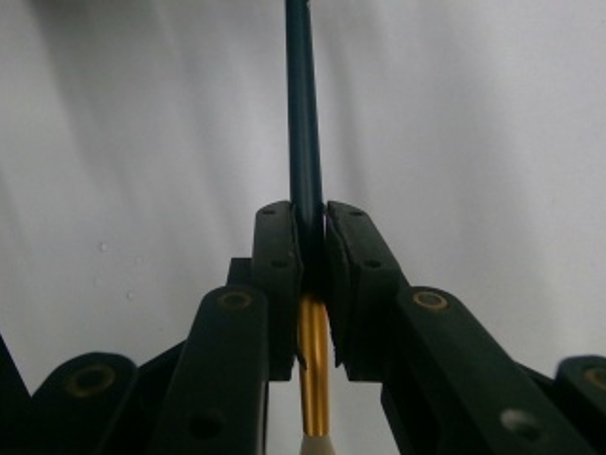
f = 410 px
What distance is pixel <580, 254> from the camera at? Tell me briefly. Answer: Depth: 17.6 centimetres.
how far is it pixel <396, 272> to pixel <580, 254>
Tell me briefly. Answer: Around 13.7 centimetres, point to point.
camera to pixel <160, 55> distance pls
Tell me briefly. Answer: About 15.2 centimetres from the camera.
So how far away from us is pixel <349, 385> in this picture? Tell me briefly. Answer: Roughly 17.5 centimetres from the viewpoint.
